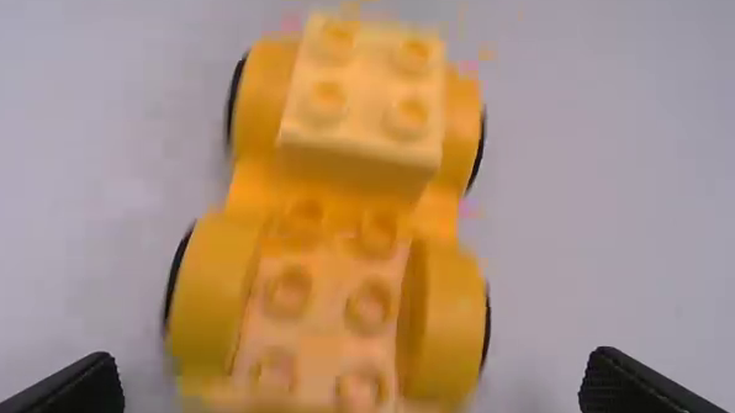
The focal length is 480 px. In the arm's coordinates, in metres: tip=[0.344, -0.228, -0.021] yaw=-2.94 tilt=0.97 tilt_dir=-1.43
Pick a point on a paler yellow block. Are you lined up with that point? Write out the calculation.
Paler yellow block: at (365, 93)
Going straight down, the gripper lands at: (353, 377)
Offset right in the image ≈ 0.000 m
Offset up in the image ≈ 0.052 m
Image right, in the arm's axes = (cos(yaw), sin(yaw)) = (cos(-2.94), sin(-2.94)) = (-0.980, -0.200)
Image up, in the arm's axes = (-sin(yaw), cos(yaw)) = (0.200, -0.980)
Move = offset right × image right + offset up × image up = 0.000 × (-0.980, -0.200) + 0.052 × (0.200, -0.980) = (0.010, -0.051) m
Target = tip + move = (0.344, -0.228) + (0.010, -0.051) = (0.354, -0.279) m
Length of the move = √(0.010² + (-0.051)²) = 0.052 m
Lined up (within 0.02 m)? 0.052 ≥ 0.02, so no
